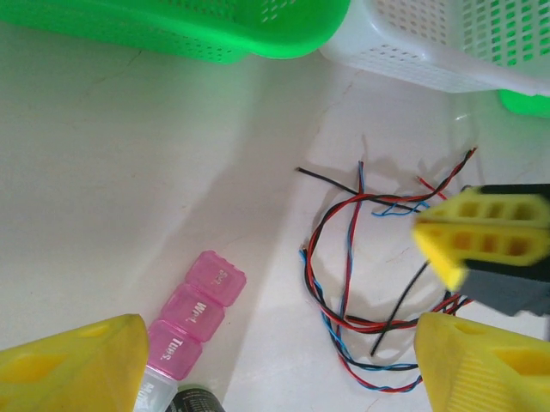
to reach the white basket at (501, 45) do the jaws go right? Reply YES or NO.
=> YES.
The green basket at (212, 30) is on the left or the right of the end effector?
=> Left, judging by the image.
Estimate how much forward motion is left before the fingertips draw even with the white basket at (501, 45).
=> 13.1 in forward.
What is the remaining forward travel for the fingers to reach the green basket at (212, 30)?
=> 5.0 in along the approach axis.
